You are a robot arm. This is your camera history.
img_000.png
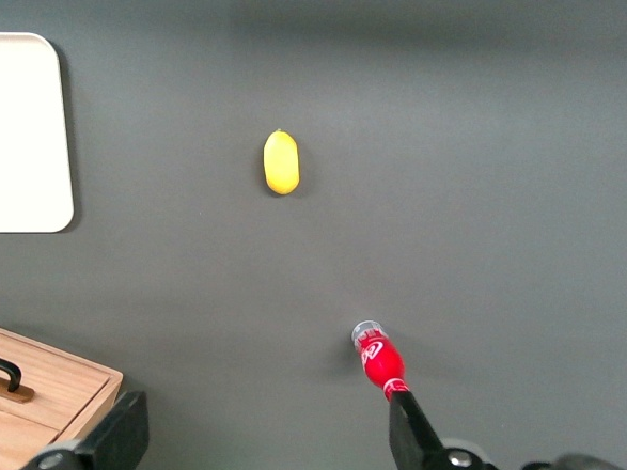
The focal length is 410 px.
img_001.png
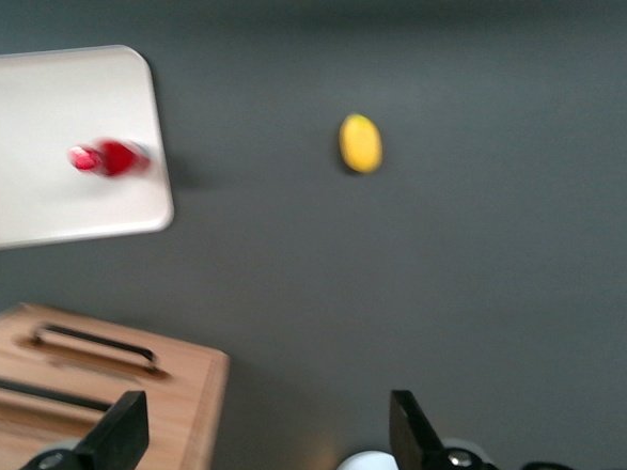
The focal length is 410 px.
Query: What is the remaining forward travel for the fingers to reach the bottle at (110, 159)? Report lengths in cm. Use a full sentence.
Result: In the gripper's forward direction, the gap from the tips to the bottle at (110, 159) measures 36.1 centimetres.
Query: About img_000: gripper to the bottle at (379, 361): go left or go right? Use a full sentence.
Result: With respect to the fingers, the bottle at (379, 361) is located on the right.
